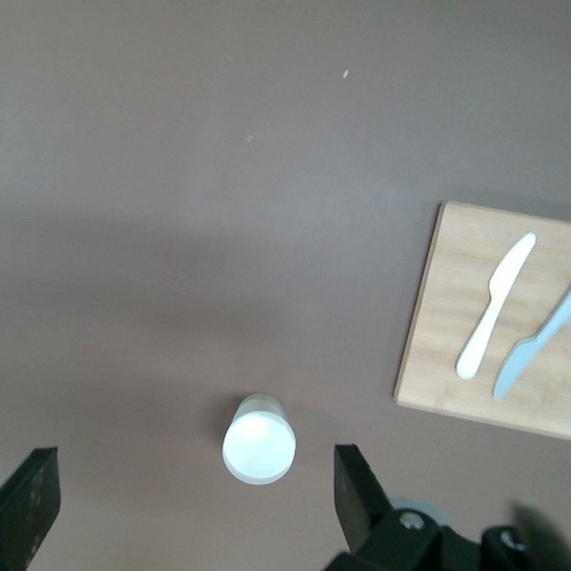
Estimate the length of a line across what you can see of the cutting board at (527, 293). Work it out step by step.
Actual size ≈ 24.3 cm
Endpoints: (501, 424), (542, 218)
Apparent size = sqrt((542 - 501)^2 + (424 - 218)^2) = 210 px
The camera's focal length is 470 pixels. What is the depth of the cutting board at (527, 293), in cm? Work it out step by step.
Depth = focal length * actual size / apparent size = 470 * 24.3 / 210 = 54.4 cm
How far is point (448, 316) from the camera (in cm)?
53.6
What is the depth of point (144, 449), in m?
0.594
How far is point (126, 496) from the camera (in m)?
0.604
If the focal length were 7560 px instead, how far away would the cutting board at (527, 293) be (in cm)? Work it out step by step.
Depth = focal length * actual size / apparent size = 7560 * 24.3 / 210 = 874.8 cm
